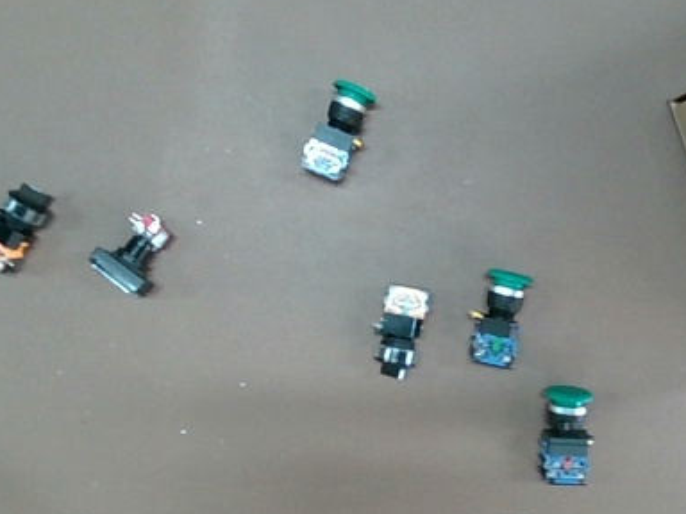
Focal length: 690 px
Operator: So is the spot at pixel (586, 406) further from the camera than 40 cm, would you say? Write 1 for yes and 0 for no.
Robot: 1
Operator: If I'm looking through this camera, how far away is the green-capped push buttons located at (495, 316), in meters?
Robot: 0.566 m
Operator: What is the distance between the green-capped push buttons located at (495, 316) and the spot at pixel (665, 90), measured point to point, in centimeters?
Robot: 23.3 cm
